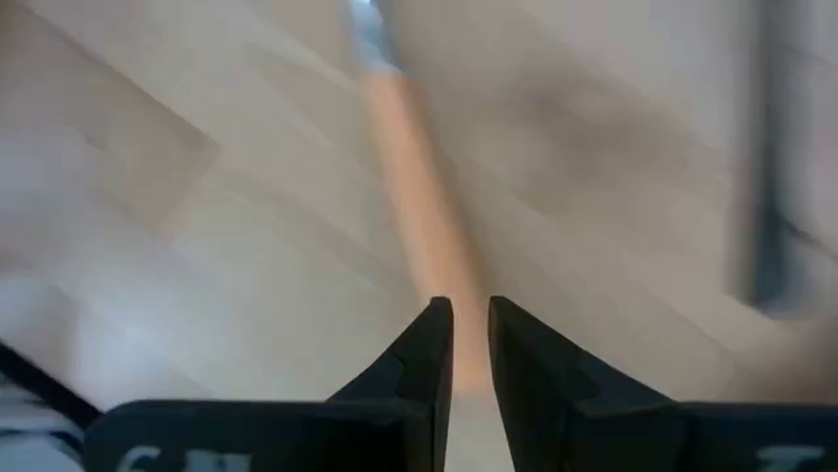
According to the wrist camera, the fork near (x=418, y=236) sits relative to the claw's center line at 0.5 centimeters up.
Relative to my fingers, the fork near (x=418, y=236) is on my left.
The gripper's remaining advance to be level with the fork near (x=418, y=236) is 4.7 centimeters.
